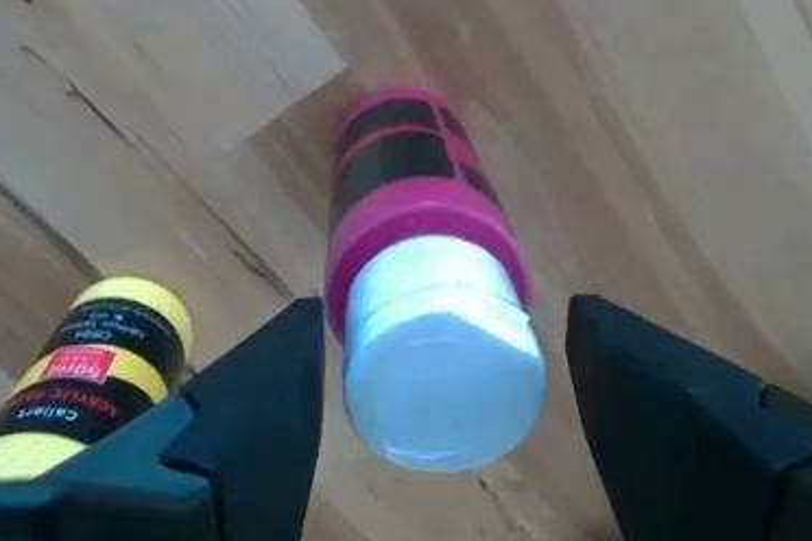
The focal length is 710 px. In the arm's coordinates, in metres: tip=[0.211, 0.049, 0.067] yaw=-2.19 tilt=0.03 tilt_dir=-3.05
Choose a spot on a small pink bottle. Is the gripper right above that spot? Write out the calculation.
Small pink bottle: at (424, 275)
Where the gripper would land: (460, 320)
Error right in the image ≈ -0.006 m
Error up in the image ≈ 0.014 m
Image right, in the arm's axes = (cos(yaw), sin(yaw)) = (cos(-2.19), sin(-2.19)) = (-0.580, -0.814)
Image up, in the arm's axes = (-sin(yaw), cos(yaw)) = (0.814, -0.580)
Move = error right × image right + error up × image up = -0.006 × (-0.580, -0.814) + 0.014 × (0.814, -0.580) = (0.015, -0.003) m
New position = tip + move = (0.211, 0.049) + (0.015, -0.003) = (0.226, 0.046) m
Distance to move = √(0.015² + (-0.003)²) = 0.015 m
Lined up (within 0.02 m)? 0.015 < 0.02, so yes
